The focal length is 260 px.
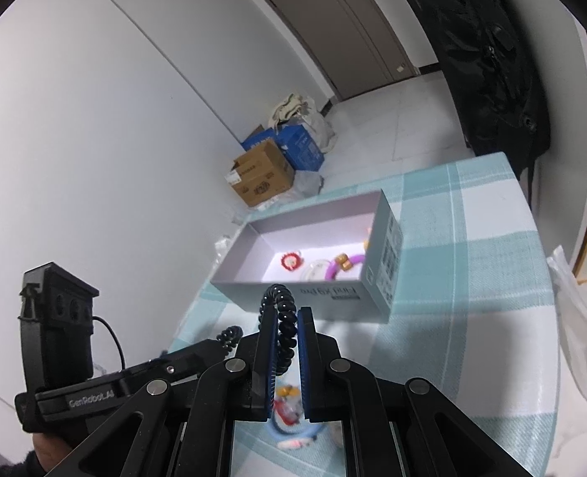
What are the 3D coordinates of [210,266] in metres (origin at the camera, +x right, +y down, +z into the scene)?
(-0.395, 0.135, 1.185)

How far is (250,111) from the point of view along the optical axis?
4.874 feet

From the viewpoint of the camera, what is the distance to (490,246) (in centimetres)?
17.3

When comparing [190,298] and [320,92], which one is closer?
[190,298]

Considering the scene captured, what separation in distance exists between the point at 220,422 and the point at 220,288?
23.3cm

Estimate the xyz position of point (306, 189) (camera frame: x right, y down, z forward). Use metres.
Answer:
(0.062, -0.234, 1.221)

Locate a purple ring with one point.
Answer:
(346, 265)

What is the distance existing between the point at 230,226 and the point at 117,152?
680mm

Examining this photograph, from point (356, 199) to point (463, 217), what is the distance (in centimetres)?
11.0

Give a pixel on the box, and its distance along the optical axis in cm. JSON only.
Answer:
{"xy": [322, 296], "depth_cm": 19.3}

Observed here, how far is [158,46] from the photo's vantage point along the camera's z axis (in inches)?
38.43

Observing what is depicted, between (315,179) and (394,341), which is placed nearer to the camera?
(394,341)

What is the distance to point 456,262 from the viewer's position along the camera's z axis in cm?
18.7

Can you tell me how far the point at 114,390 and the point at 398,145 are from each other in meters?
1.377

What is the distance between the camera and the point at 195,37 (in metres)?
1.170

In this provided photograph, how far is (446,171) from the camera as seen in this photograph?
26.6 centimetres

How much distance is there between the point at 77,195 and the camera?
0.725 metres

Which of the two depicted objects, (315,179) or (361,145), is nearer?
(315,179)

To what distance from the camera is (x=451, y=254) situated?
0.642 ft

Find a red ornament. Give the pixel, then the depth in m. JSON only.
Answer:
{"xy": [290, 262], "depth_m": 0.303}
